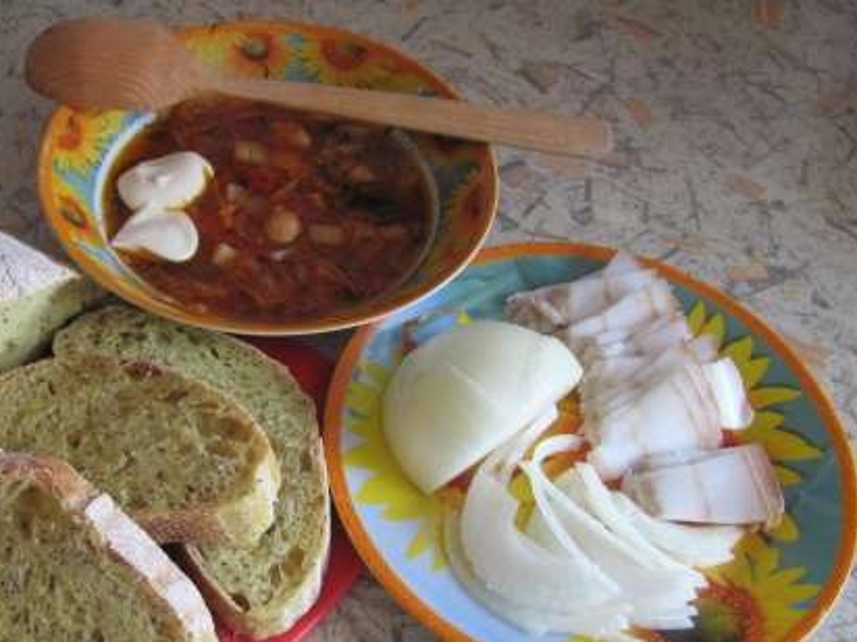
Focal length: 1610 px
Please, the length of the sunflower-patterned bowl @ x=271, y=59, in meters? 0.198
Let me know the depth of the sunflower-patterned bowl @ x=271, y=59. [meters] 0.745
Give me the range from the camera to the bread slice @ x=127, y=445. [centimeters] 62.8
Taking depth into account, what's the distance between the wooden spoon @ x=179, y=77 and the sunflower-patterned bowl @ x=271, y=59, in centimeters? 5.8
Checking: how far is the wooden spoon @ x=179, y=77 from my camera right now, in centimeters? 70.5
